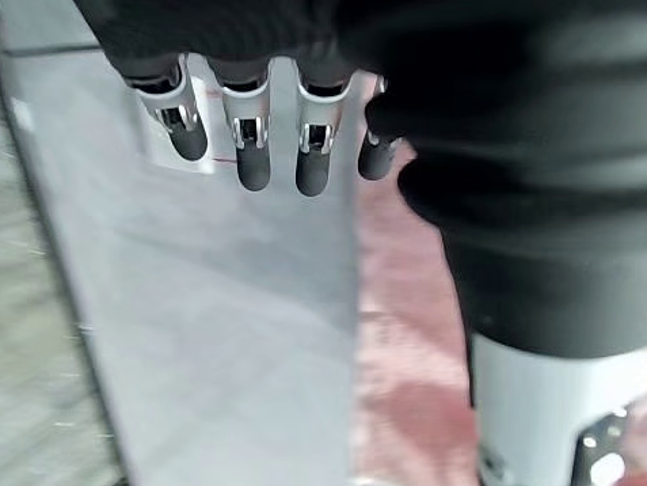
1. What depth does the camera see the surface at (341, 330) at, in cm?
About 42.6 cm
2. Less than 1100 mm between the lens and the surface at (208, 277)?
Yep
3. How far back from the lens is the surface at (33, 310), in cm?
About 70.9 cm
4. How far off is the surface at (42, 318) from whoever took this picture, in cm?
About 72.6 cm
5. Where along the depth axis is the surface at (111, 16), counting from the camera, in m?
About 0.082 m
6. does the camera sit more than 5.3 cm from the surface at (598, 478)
Yep
